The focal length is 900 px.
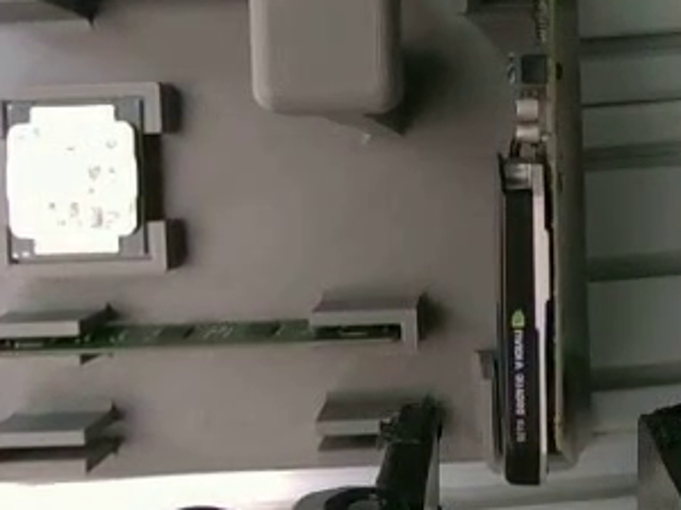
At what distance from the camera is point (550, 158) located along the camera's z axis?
0.235m

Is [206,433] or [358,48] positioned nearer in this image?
[358,48]

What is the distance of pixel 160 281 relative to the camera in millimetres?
333

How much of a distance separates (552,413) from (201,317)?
0.459 feet

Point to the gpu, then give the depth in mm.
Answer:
(534, 292), 238 mm

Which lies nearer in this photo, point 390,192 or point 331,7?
point 331,7

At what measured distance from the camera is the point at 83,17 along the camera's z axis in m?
0.319

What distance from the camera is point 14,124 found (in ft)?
1.054

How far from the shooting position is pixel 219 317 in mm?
331

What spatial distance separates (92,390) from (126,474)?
0.032 m

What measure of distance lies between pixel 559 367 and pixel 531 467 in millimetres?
29

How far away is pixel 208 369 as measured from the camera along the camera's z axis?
0.334m

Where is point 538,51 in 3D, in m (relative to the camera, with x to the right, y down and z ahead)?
(0.054, -0.055, 0.236)

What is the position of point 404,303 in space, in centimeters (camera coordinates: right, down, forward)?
(2.2, 1.6, 30.7)

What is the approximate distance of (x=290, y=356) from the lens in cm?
33.0

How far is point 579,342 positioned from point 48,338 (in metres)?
0.179

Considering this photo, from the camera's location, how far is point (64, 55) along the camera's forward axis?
0.328 metres

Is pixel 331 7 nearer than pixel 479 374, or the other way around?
pixel 331 7
